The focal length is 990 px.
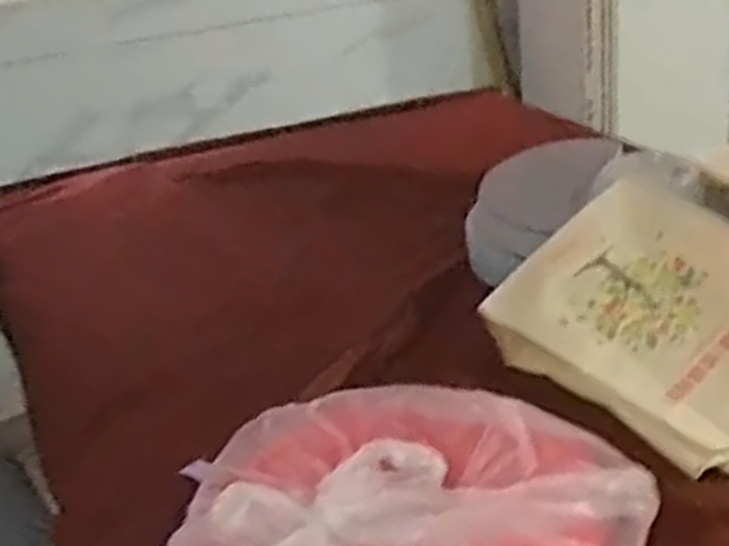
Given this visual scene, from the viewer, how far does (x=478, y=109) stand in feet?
6.401

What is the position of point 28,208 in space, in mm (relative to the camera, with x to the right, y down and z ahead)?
(-483, -94, 1510)

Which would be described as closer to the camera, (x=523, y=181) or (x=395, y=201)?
(x=523, y=181)

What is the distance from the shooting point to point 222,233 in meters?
1.737

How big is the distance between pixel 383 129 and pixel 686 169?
35.14 inches

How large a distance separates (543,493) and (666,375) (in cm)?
32.8

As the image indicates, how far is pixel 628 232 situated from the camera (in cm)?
101.9

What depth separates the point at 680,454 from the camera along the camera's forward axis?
33.71 inches

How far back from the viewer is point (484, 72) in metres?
2.412

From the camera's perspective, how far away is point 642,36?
6.797 feet

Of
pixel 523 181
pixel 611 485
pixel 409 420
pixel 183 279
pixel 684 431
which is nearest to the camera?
pixel 611 485

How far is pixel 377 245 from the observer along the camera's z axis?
6.052 feet

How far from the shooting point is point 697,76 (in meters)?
2.215

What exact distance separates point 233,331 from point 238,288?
0.086 metres

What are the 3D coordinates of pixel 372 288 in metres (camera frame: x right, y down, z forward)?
(0.016, 0.028, 1.829)

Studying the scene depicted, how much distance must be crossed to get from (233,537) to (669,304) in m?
0.517

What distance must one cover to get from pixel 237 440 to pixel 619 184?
53.5 centimetres

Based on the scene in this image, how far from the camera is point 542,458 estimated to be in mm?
702

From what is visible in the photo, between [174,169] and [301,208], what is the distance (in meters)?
0.234

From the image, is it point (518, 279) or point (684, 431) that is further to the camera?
point (518, 279)

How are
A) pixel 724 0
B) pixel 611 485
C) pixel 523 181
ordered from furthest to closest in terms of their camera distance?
1. pixel 724 0
2. pixel 523 181
3. pixel 611 485

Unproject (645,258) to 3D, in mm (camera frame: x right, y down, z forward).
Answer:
(289, -15, 998)

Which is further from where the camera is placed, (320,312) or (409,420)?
(320,312)
